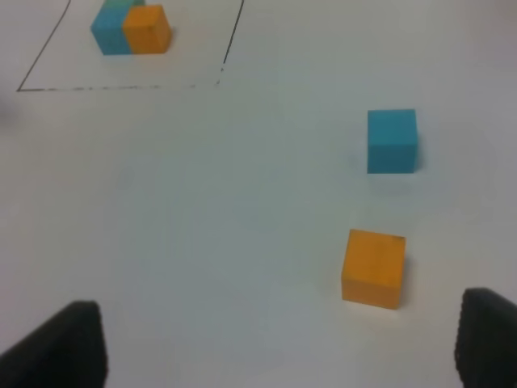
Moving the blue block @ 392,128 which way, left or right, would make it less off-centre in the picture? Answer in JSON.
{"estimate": "left"}

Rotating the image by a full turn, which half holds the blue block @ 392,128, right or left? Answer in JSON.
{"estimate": "right"}

